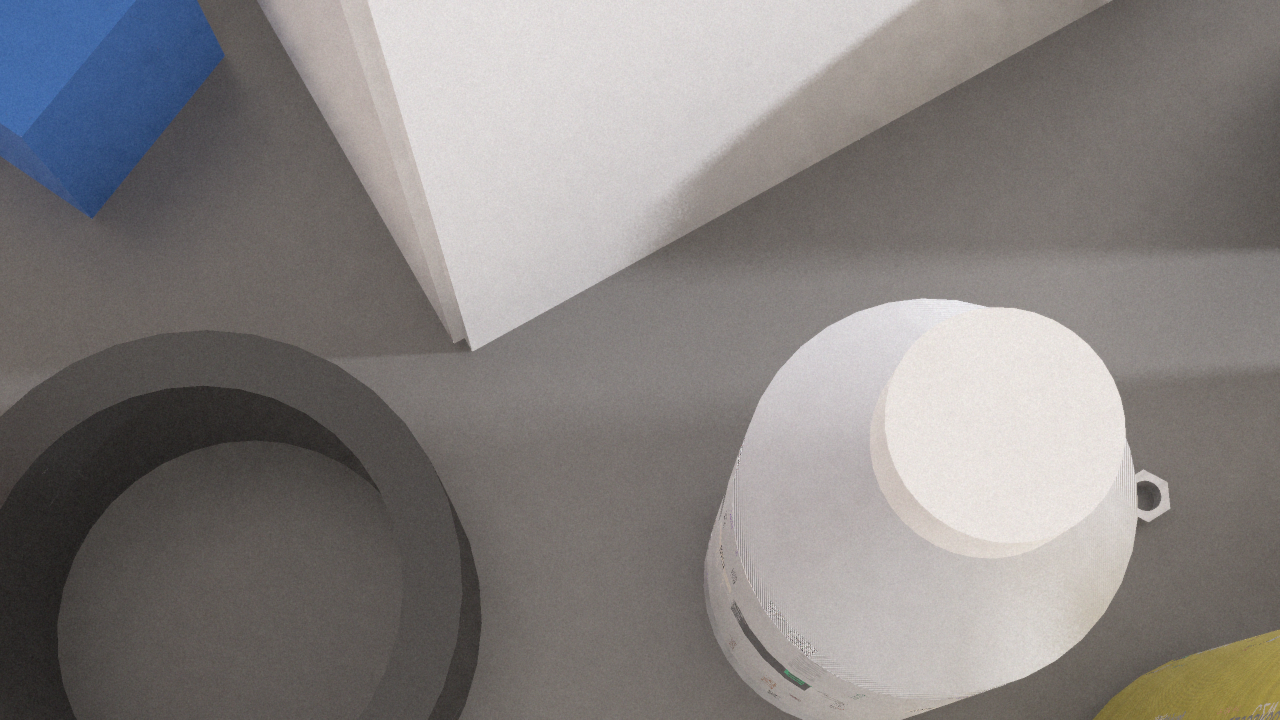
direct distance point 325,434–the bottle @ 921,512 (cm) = 14.9
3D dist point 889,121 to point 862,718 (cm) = 13.7
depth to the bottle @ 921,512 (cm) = 21.6
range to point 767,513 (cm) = 25.3
